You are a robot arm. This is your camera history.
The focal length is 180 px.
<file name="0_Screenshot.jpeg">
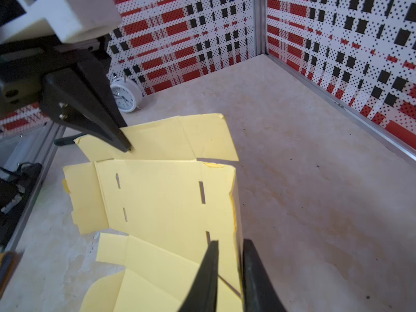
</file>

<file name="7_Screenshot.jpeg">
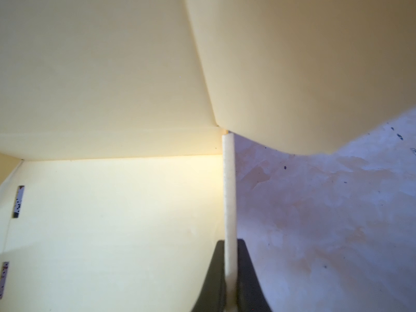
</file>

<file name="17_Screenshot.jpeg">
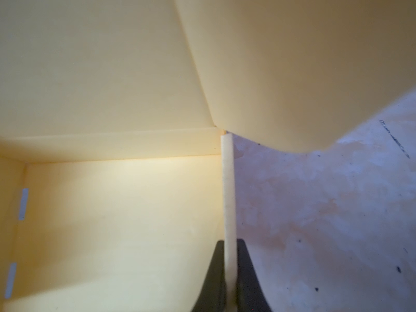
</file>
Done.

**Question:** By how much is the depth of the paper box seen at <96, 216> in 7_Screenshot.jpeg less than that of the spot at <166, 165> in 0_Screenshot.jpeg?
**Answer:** 4.0 cm

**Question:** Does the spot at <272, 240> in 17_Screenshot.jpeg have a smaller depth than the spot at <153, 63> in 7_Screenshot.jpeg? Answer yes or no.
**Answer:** no

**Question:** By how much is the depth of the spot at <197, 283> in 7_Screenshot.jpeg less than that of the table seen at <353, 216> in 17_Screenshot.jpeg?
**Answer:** 2.9 cm

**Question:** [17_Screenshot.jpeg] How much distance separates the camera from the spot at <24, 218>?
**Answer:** 14.6 cm

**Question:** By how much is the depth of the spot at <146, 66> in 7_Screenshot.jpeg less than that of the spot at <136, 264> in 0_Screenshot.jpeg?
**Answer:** 19.7 cm

